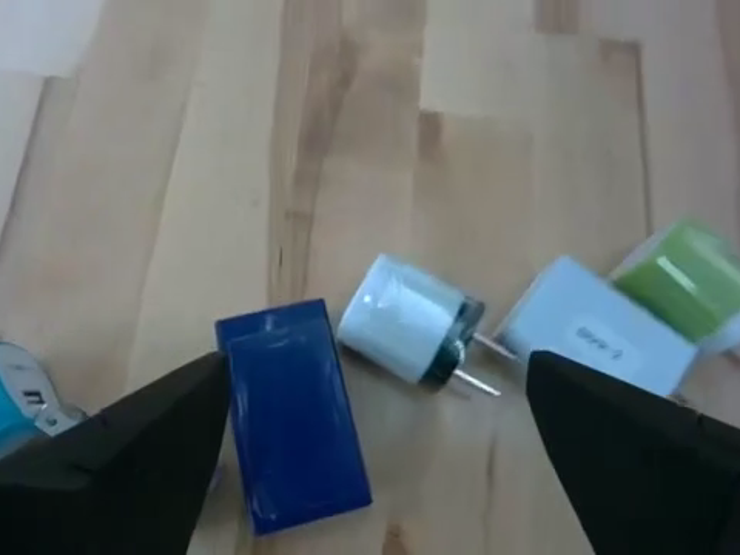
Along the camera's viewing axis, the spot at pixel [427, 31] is 0.20 meters out.
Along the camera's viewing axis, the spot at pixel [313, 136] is 0.19 meters out.
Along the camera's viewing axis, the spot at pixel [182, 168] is 0.18 meters out.
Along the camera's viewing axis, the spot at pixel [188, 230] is 0.17 meters out.
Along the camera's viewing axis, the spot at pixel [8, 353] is 0.14 meters out.
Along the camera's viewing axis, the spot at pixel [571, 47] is 0.21 meters out.
